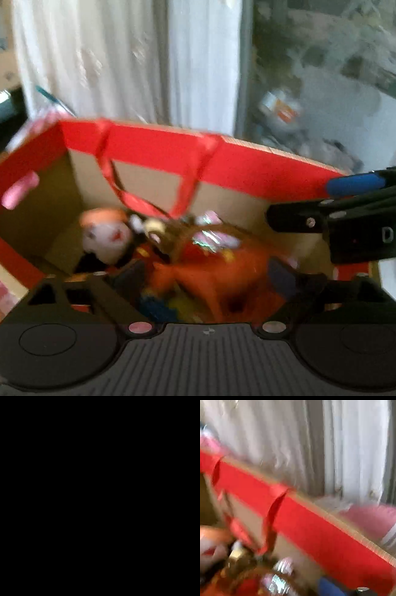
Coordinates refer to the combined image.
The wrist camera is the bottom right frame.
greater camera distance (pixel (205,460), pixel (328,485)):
pixel (328,485)
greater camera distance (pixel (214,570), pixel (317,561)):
pixel (214,570)
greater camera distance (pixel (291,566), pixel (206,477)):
pixel (206,477)
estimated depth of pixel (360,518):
56.4 centimetres
